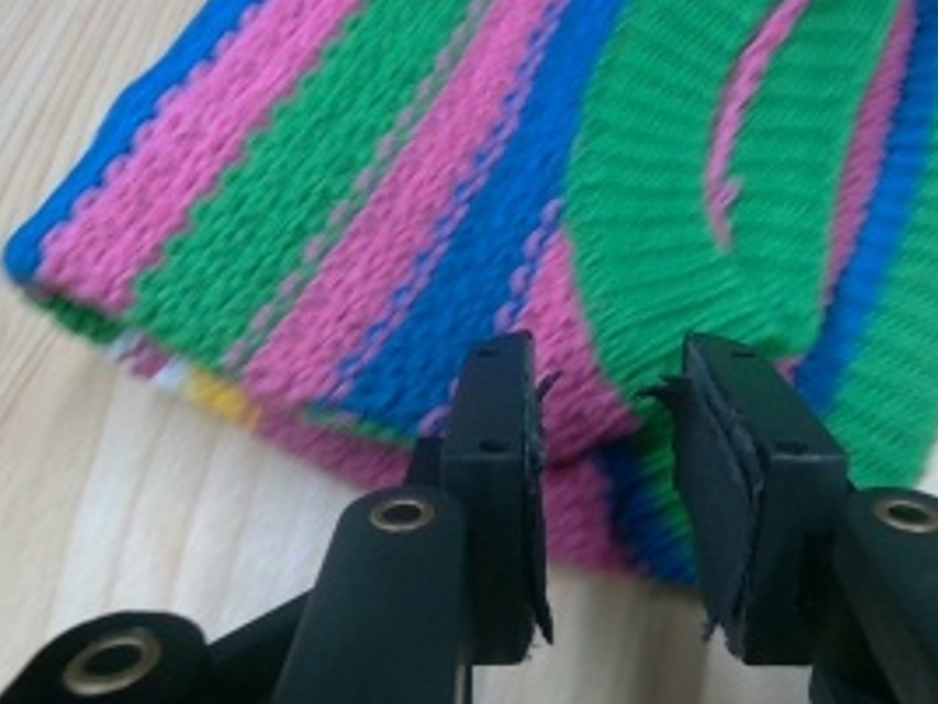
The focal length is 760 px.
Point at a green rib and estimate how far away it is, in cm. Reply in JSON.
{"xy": [229, 260], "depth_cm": 11.2}
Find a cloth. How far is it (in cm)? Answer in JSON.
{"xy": [407, 173], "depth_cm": 12.1}
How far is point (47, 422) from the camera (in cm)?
14.0
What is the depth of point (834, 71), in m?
0.137
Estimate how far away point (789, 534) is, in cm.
7.7
